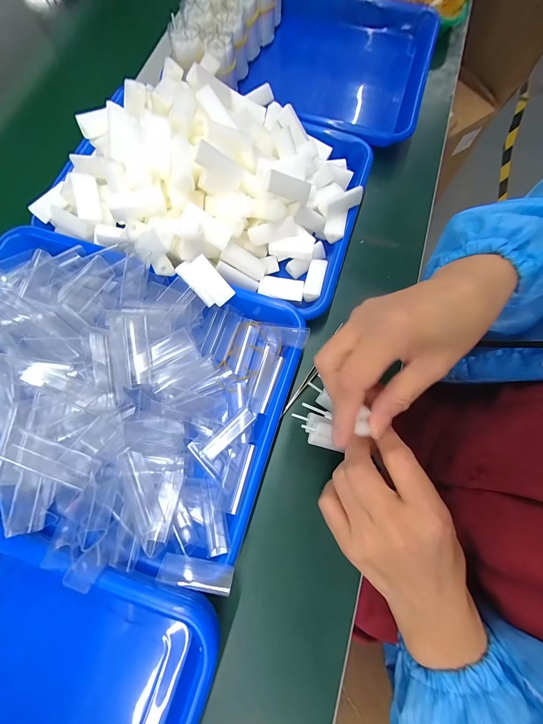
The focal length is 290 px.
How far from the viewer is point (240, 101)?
12.33 inches

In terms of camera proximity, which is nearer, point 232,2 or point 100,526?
point 100,526

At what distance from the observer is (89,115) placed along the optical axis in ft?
0.878

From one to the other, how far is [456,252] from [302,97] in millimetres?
430

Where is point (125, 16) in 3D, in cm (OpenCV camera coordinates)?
(-40.9, -96.6, 79.9)

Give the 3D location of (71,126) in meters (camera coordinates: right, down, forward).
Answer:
(-1.092, -1.289, 1.563)

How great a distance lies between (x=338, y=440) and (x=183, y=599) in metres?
0.161

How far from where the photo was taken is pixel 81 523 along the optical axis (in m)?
0.210

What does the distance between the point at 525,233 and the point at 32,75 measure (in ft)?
7.256

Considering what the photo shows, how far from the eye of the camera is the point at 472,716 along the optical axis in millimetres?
171

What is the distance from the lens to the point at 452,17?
41.0 centimetres

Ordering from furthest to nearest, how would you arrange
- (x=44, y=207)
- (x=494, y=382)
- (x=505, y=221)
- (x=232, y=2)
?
(x=232, y=2) > (x=44, y=207) > (x=494, y=382) > (x=505, y=221)

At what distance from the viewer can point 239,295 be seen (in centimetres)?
28.3

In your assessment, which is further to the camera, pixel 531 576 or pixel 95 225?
pixel 95 225

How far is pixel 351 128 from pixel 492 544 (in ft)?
1.433

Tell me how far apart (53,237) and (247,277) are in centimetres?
20.8

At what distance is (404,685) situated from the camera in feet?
0.667

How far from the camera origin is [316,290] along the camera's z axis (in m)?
0.290

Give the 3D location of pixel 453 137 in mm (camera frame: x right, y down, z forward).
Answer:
(433, -533, 680)

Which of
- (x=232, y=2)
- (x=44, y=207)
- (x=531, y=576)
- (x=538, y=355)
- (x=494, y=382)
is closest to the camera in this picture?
(x=531, y=576)

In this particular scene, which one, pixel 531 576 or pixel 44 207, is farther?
pixel 44 207

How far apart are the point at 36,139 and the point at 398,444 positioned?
2.471m

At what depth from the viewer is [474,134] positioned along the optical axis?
70.5 cm
